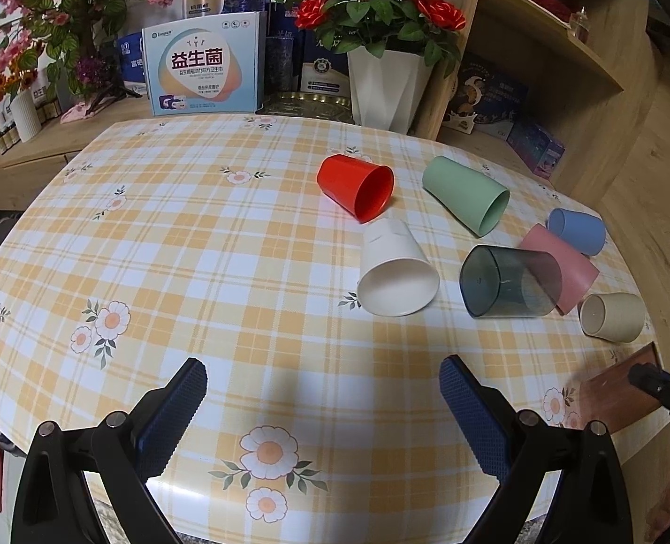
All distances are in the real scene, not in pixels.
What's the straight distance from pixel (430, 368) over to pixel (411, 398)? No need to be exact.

It comes to 3 centimeters.

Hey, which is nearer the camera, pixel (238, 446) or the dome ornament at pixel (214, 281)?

The camera can't see the dome ornament from here.

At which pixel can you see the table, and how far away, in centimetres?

(183, 255), 25 centimeters

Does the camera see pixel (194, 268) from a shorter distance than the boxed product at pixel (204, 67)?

yes

